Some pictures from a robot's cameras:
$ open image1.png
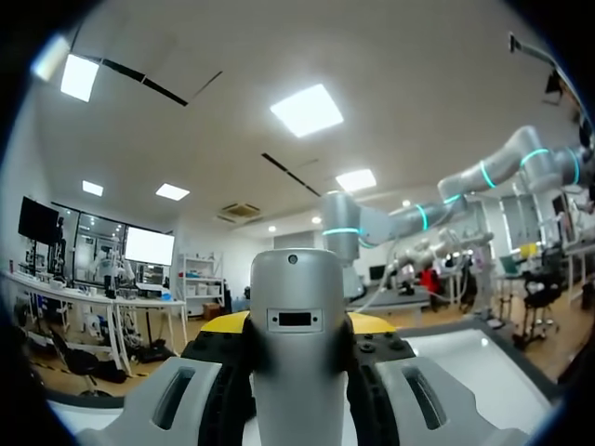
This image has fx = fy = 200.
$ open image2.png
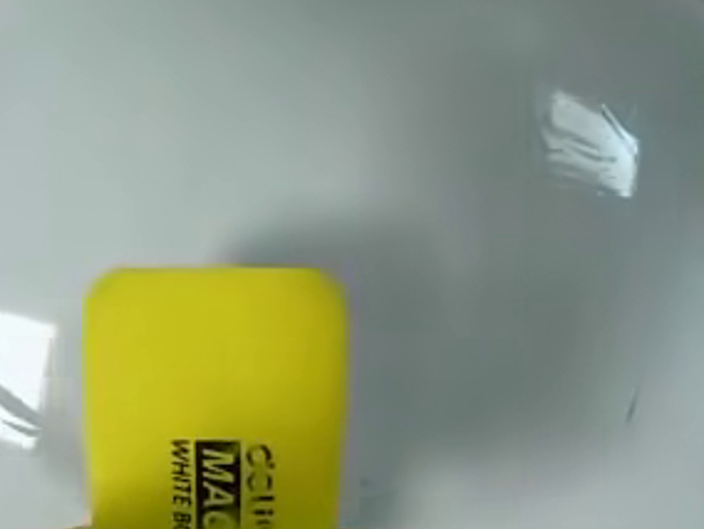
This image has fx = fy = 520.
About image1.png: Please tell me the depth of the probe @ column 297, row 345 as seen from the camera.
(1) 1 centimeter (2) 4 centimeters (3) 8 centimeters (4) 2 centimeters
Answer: 3
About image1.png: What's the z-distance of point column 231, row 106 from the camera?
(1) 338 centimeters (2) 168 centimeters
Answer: 2
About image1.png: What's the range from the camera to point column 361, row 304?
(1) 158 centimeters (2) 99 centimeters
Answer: 1
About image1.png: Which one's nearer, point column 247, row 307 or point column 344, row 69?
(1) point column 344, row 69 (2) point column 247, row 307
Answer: 1
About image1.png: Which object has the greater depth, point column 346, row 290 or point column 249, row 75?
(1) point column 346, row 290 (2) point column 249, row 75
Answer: 2
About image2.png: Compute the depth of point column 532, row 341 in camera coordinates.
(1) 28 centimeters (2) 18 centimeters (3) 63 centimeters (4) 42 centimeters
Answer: 2
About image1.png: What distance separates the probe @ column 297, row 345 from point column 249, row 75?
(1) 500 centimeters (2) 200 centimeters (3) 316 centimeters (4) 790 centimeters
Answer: 2
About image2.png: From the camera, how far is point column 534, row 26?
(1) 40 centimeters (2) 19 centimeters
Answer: 2
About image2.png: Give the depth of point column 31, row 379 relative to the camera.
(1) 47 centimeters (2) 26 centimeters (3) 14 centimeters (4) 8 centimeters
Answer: 3
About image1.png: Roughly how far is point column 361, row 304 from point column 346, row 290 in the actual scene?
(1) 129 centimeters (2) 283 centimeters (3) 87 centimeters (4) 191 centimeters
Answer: 1
